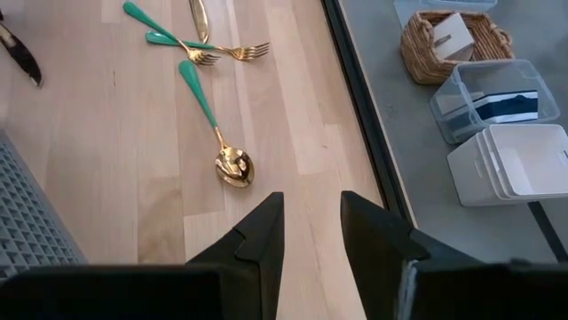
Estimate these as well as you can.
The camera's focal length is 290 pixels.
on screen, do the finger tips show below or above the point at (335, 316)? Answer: The finger tips appear above the point at (335, 316) in the picture.
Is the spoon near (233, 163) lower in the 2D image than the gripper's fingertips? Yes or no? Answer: No.
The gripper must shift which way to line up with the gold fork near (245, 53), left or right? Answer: That's left.
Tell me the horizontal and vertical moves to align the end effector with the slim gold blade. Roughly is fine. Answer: Shift it 0.14 m left and 0.11 m up.
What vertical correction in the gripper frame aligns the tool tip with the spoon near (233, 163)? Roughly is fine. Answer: It's 0.07 m down in the gripper's frame.
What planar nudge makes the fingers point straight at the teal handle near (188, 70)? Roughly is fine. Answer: Roughly 0.14 m left and 0.03 m up.
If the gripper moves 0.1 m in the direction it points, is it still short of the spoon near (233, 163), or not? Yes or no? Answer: yes
